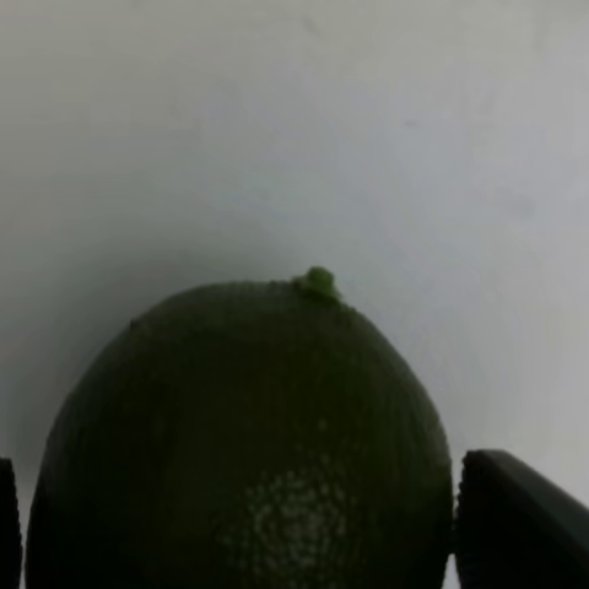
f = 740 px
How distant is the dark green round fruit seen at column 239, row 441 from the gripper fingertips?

About 3.4 centimeters.

